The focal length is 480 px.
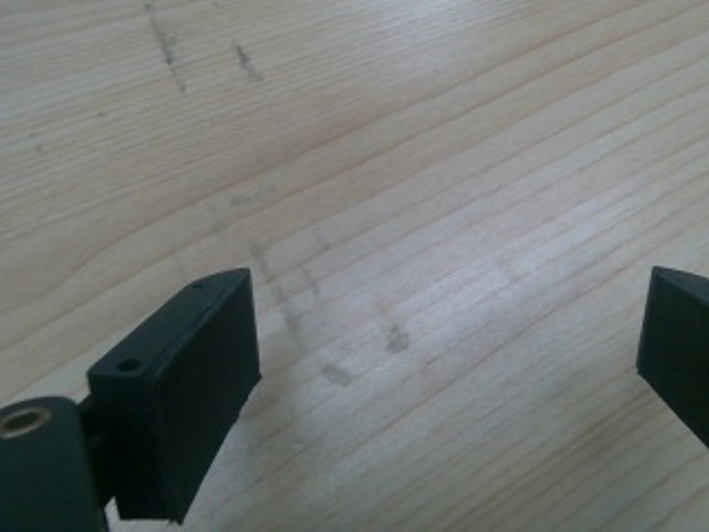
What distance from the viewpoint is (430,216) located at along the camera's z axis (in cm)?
13.4

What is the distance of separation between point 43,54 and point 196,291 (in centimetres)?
12.4

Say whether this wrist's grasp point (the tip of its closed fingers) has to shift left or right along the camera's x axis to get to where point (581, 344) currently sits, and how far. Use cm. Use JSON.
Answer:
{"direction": "right", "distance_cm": 3.8}

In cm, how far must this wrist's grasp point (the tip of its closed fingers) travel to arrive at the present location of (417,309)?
1.3

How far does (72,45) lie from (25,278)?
80 mm

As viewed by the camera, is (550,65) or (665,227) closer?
(665,227)

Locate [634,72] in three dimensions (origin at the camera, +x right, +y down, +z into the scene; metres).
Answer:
(0.094, -0.065, 0.152)

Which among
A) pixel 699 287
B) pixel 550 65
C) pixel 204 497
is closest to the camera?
pixel 699 287

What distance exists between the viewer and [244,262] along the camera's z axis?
13.1 cm

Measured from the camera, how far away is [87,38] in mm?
163

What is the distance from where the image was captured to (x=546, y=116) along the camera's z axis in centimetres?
14.6

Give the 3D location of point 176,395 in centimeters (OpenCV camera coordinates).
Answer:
(-2.5, 1.8, 6.9)

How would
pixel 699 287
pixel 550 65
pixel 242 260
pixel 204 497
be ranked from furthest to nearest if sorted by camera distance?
pixel 550 65, pixel 242 260, pixel 204 497, pixel 699 287

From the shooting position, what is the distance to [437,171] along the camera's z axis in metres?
0.140

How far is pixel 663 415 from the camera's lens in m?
0.110

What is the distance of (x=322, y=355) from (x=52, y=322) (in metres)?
0.068

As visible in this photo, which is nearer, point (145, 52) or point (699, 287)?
point (699, 287)

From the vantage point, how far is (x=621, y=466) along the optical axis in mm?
107

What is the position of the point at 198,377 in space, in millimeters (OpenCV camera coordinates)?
(-24, 17, 76)

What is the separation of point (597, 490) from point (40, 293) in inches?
5.70

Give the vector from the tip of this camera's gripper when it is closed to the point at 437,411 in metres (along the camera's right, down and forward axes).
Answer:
(0.000, 0.027, 0.002)

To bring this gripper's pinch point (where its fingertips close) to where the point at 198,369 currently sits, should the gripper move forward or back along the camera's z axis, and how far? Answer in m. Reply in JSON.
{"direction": "back", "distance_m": 0.037}

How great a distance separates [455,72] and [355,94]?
0.110 feet

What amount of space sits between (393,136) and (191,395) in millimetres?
99

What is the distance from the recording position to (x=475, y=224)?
13.2cm

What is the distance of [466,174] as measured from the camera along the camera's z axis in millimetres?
139

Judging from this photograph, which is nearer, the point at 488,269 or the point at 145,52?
the point at 488,269
